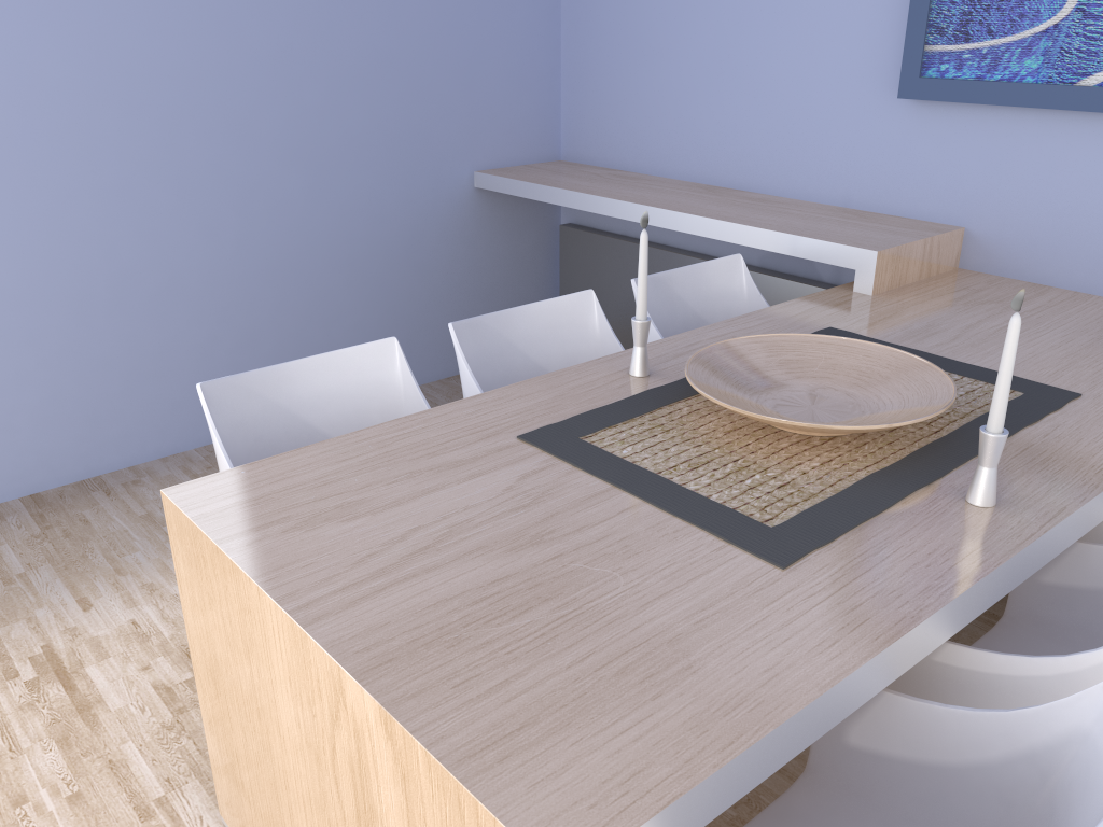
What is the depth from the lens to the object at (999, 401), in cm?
144.5
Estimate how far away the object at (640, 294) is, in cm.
197.9
